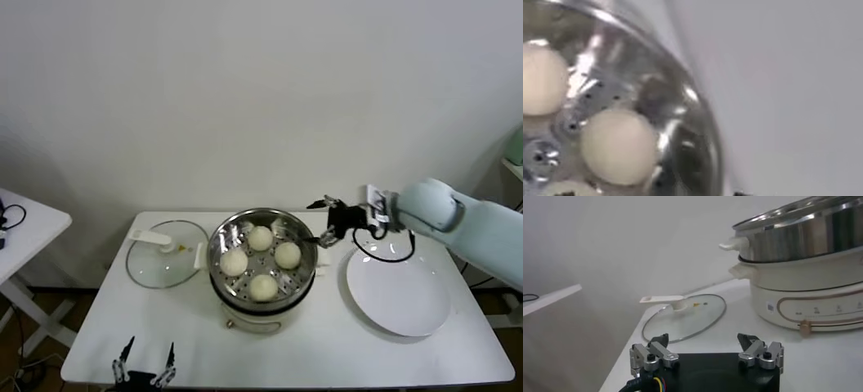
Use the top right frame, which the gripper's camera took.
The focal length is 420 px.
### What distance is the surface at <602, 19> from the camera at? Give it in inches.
16.6 inches

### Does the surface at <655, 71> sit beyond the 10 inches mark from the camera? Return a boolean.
True

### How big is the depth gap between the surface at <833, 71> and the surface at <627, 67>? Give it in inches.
3.0 inches

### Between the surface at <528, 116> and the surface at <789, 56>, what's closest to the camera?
The surface at <528, 116>

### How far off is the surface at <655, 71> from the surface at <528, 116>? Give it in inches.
5.3 inches

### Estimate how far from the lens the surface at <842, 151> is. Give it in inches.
19.8 inches

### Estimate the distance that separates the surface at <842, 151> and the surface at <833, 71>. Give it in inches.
3.7 inches

